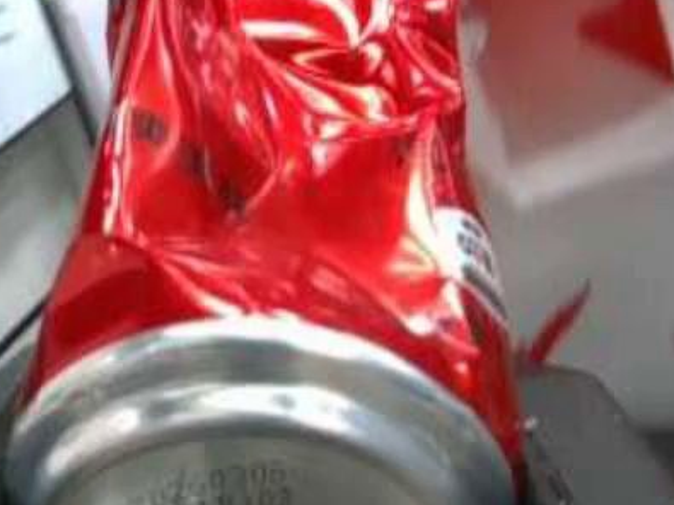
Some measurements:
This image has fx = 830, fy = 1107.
**How far is point (519,248) from where the picture was taken? Use a full sentence.**
From where the picture was taken, point (519,248) is about 517 millimeters away.

**Please report the distance between the lens and point (526,272). Use a full sentence.**
The camera sees point (526,272) at a depth of 522 millimeters.

**Camera distance of point (581,40)? Use a full sentence.**
The estimated depth of point (581,40) from the camera is 454 millimeters.

**What's the as-the-crow-flies distance from point (58,7) to point (519,248)? Use a full sentence.**
Point (58,7) and point (519,248) sit about 2921 millimeters from each other.

**Can you estimate how far point (632,265) is from point (526,272)? Use a full sentence.**
The real-world distance between point (526,272) and point (632,265) is approximately 56 millimeters.

**What's the range from the camera to point (632,265)? Use a full sentence.**
The distance from the camera to point (632,265) is 495 millimeters.

**distance from camera to point (58,7)? Use a full sentence.**
The depth of point (58,7) is 3104 millimeters.

